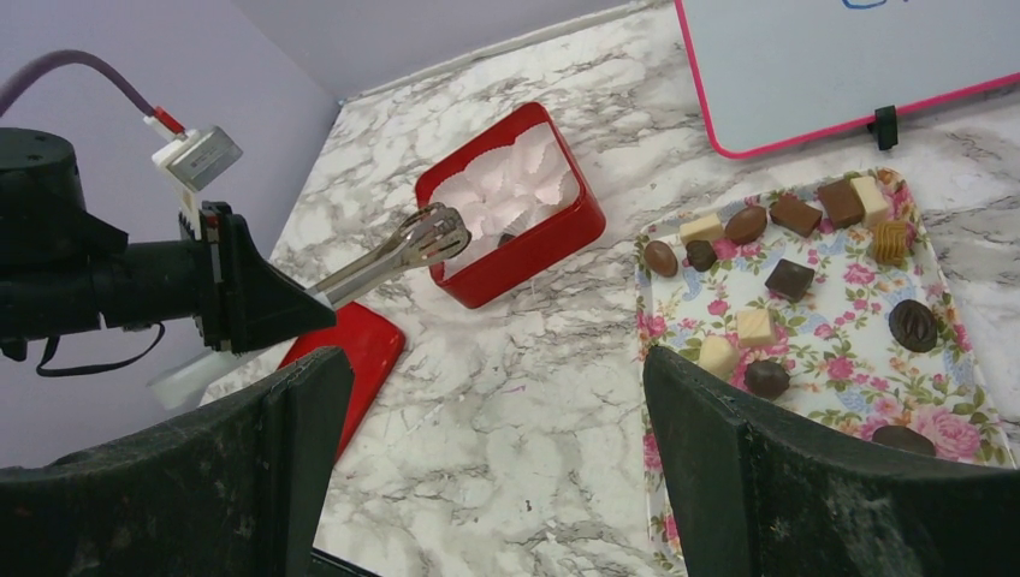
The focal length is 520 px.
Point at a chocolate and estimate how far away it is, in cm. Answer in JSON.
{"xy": [912, 317], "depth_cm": 34.4}
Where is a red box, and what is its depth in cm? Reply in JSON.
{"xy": [564, 233], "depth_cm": 51.6}
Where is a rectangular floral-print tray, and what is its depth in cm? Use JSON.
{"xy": [865, 385], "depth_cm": 35.3}
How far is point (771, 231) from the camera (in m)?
0.438
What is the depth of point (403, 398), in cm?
56.8
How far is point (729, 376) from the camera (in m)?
0.402
